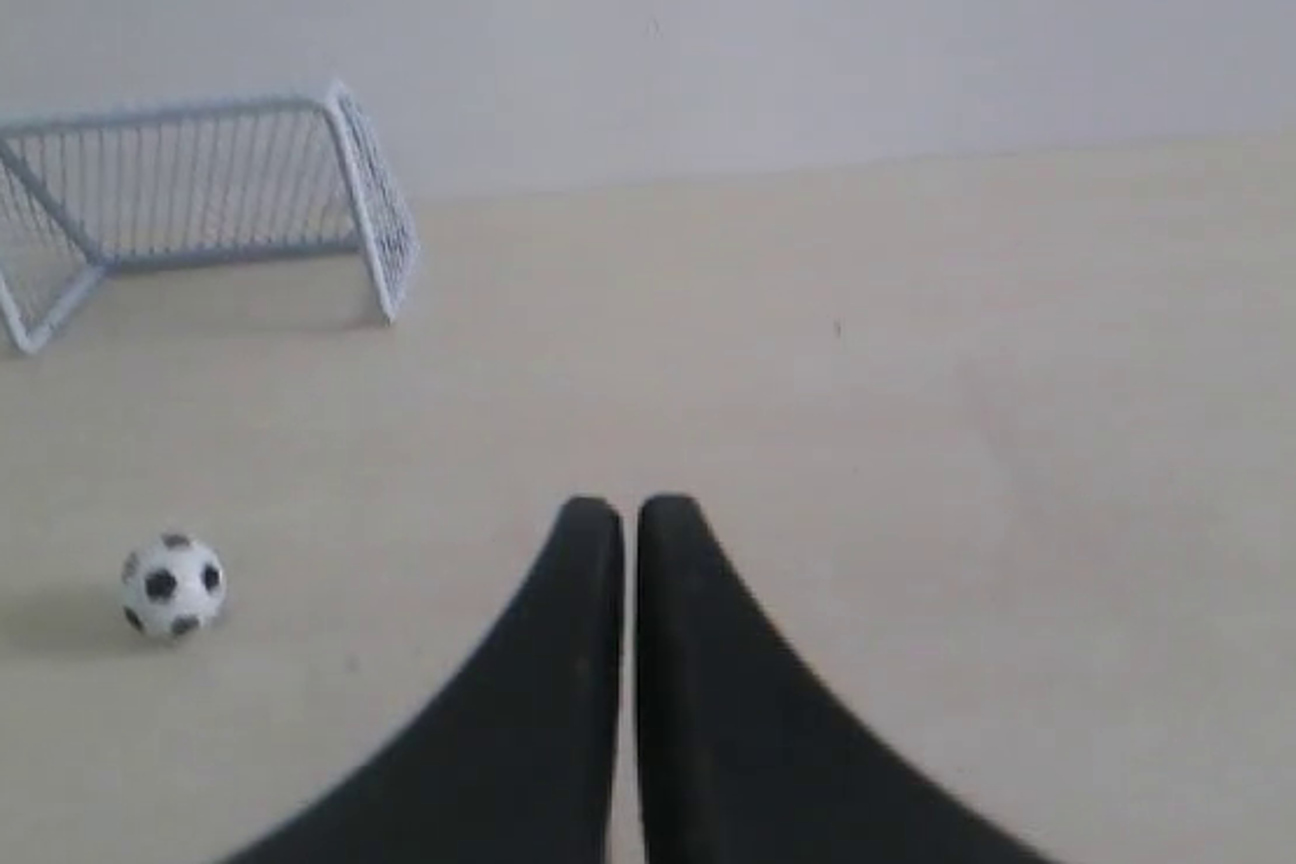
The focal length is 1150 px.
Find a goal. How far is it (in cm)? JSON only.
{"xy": [71, 201], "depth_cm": 66.7}
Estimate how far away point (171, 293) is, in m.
0.661
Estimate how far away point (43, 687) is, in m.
0.422
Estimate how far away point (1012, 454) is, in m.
0.472
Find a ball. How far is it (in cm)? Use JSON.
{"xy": [169, 575], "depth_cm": 41.6}
